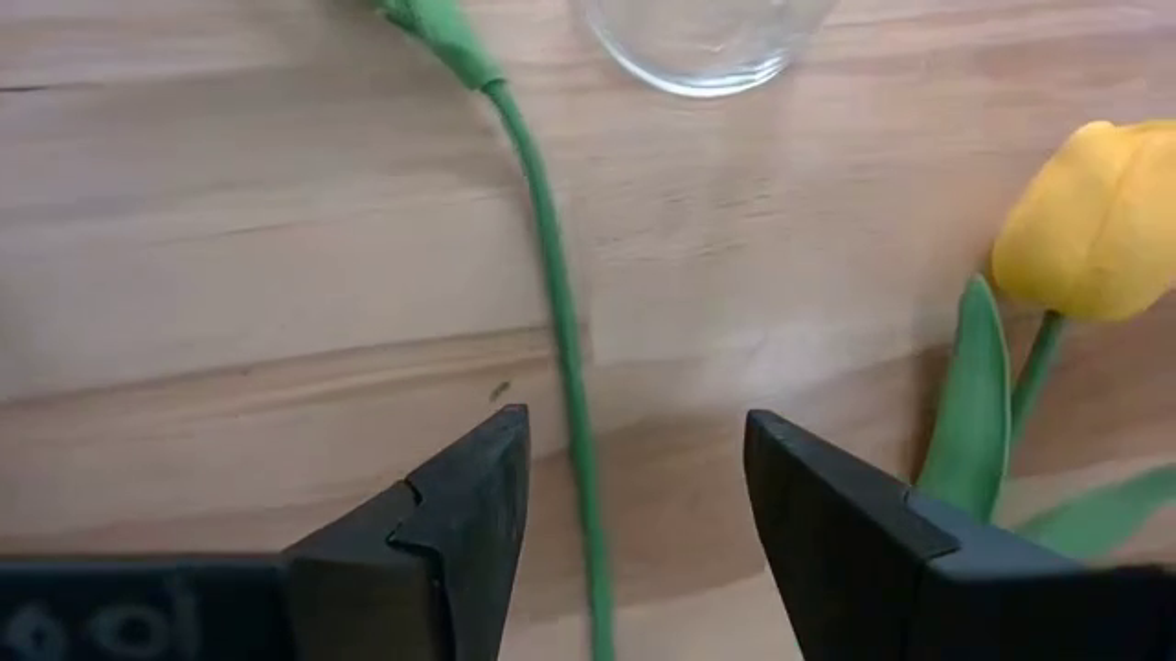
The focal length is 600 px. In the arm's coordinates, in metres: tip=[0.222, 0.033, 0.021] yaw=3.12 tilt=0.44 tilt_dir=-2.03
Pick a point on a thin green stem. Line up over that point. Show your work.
Thin green stem: at (568, 349)
Spot straight below the gripper: (609, 423)
Error right in the image ≈ -0.010 m
Error up in the image ≈ 0.018 m
Image right, in the arm's axes = (cos(yaw), sin(yaw)) = (cos(3.12), sin(3.12)) = (-1.000, 0.022)
Image up, in the arm's axes = (-sin(yaw), cos(yaw)) = (-0.022, -1.000)
Move = error right * image right + error up * image up = -0.010 * (-1.000, 0.022) + 0.018 * (-0.022, -1.000) = (0.010, -0.018) m
New position = tip + move = (0.222, 0.033) + (0.010, -0.018) = (0.232, 0.015) m
Length of the move = sqrt(0.010^2 + (-0.018)^2) = 0.021 m
Already lined up (within 0.02 m)? 0.021 >= 0.02, so no
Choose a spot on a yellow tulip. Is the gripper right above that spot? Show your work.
Yellow tulip: at (1088, 219)
Spot straight below the gripper: (609, 423)
Error right in the image ≈ 0.097 m
Error up in the image ≈ 0.044 m
Image right, in the arm's axes = (cos(yaw), sin(yaw)) = (cos(3.12), sin(3.12)) = (-1.000, 0.022)
Image up, in the arm's axes = (-sin(yaw), cos(yaw)) = (-0.022, -1.000)
Move = error right * image right + error up * image up = 0.097 * (-1.000, 0.022) + 0.044 * (-0.022, -1.000) = (-0.098, -0.042) m
New position = tip + move = (0.222, 0.033) + (-0.098, -0.042) = (0.124, -0.009) m
Length of the move = sqrt((-0.098)^2 + (-0.042)^2) = 0.107 m
Lined up (within 0.02 m)? 0.107 >= 0.02, so no
